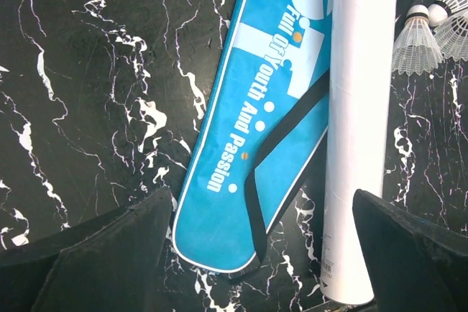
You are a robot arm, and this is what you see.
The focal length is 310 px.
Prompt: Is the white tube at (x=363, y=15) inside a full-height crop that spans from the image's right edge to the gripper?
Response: yes

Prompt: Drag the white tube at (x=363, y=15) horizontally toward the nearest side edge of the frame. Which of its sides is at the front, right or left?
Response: right

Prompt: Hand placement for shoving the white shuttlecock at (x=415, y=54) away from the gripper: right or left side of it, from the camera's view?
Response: left

